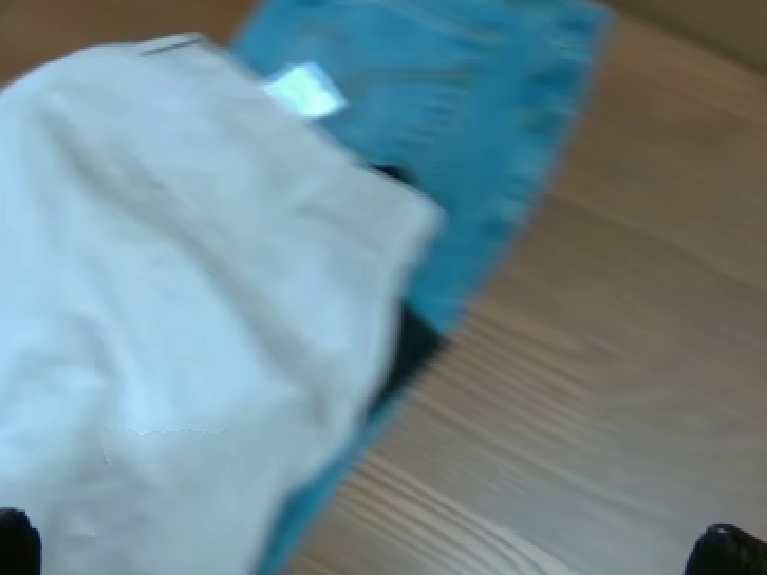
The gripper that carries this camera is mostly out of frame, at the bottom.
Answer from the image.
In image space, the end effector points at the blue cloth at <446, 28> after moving up.
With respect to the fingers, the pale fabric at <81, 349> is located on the left.
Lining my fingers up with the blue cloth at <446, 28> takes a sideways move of 5.1 cm to the right.
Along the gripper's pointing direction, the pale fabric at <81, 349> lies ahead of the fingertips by 21.6 cm.
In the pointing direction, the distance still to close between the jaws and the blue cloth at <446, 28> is 41.6 cm.
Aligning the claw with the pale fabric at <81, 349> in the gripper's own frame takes 13.8 cm to the left and 9.2 cm down.
